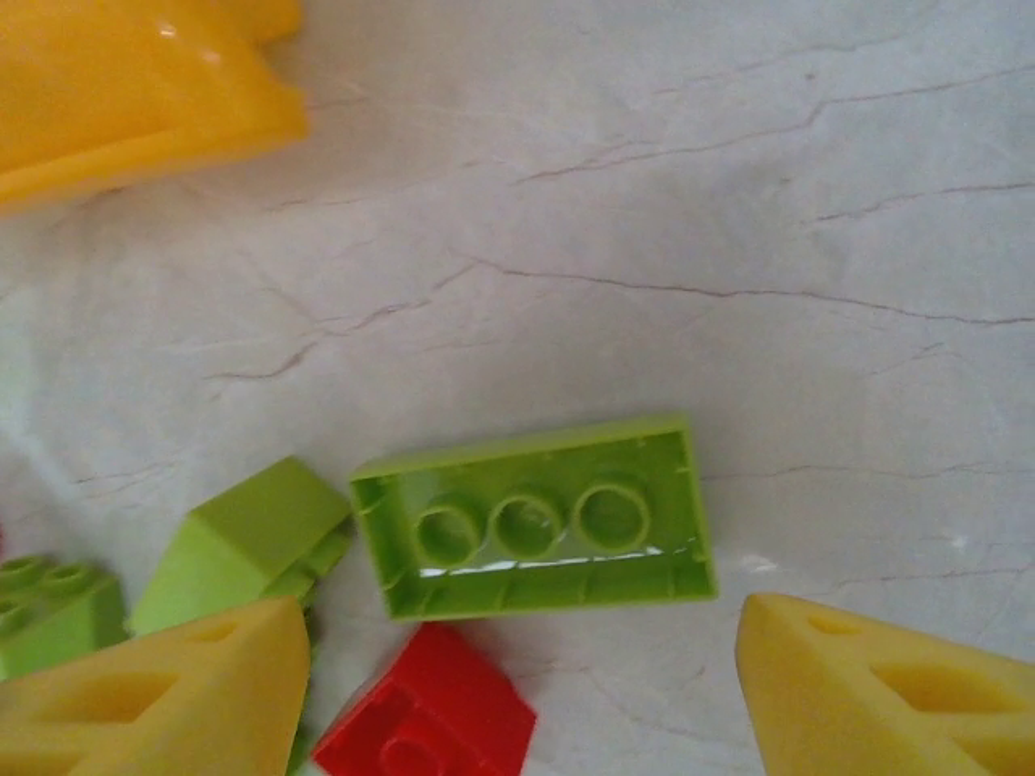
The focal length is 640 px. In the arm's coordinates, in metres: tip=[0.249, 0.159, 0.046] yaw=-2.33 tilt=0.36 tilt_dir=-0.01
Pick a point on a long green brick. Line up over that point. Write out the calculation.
Long green brick: at (536, 522)
Spot straight below the gripper: (553, 555)
Error right in the image ≈ -0.003 m
Error up in the image ≈ 0.005 m
Image right, in the arm's axes = (cos(yaw), sin(yaw)) = (cos(-2.33), sin(-2.33)) = (-0.688, -0.725)
Image up, in the arm's axes = (-sin(yaw), cos(yaw)) = (0.725, -0.688)
Move = error right · image right + error up · image up = -0.003 · (-0.688, -0.725) + 0.005 · (0.725, -0.688) = (0.006, -0.001) m
Goal = tip + move = (0.249, 0.159) + (0.006, -0.001) = (0.255, 0.158) m
Distance to move = √(0.006² + (-0.001)²) = 0.006 m
Lined up already (within 0.02 m)? 0.006 < 0.02, so yes
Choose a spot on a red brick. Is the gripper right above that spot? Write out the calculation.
Red brick: at (424, 710)
Spot straight below the gripper: (553, 555)
Error right in the image ≈ -0.023 m
Error up in the image ≈ -0.030 m
Image right, in the arm's axes = (cos(yaw), sin(yaw)) = (cos(-2.33), sin(-2.33)) = (-0.688, -0.725)
Image up, in the arm's axes = (-sin(yaw), cos(yaw)) = (0.725, -0.688)
Move = error right · image right + error up · image up = -0.023 · (-0.688, -0.725) + (-0.030) · (0.725, -0.688) = (-0.006, 0.037) m
Goal = tip + move = (0.249, 0.159) + (-0.006, 0.037) = (0.243, 0.196) m
Distance to move = √((-0.006)² + 0.037²) = 0.037 m
Lined up (within 0.02 m)? 0.037 ≥ 0.02, so no
